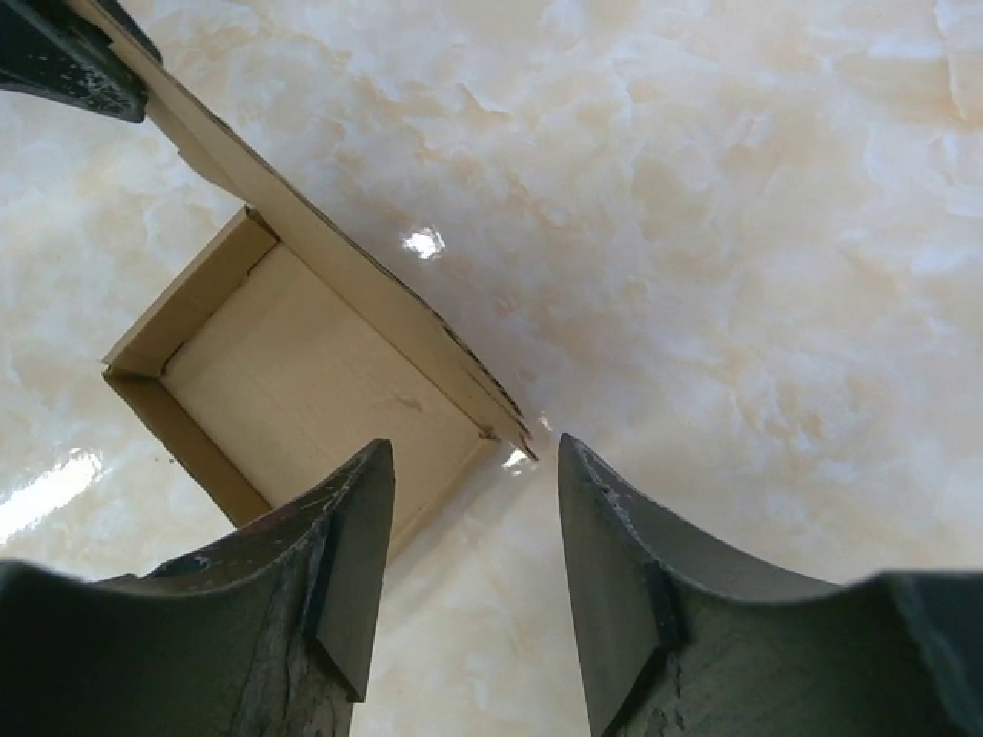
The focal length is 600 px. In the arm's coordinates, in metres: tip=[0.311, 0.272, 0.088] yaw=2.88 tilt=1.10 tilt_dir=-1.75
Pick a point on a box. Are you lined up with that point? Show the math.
Box: at (284, 353)
Spot straight below the gripper: (509, 472)
Offset right in the picture: about -0.092 m
Offset up in the picture: about 0.048 m
Picture right, in the arm's axes = (cos(yaw), sin(yaw)) = (cos(2.88), sin(2.88)) = (-0.966, 0.259)
Picture up, in the arm's axes = (-sin(yaw), cos(yaw)) = (-0.259, -0.966)
Move = offset right * picture right + offset up * picture up = -0.092 * (-0.966, 0.259) + 0.048 * (-0.259, -0.966) = (0.076, -0.070) m
Target = tip + move = (0.311, 0.272) + (0.076, -0.070) = (0.387, 0.202) m
Distance to move = sqrt(0.076^2 + (-0.070)^2) = 0.103 m
Lined up (within 0.02 m)? 0.103 >= 0.02, so no
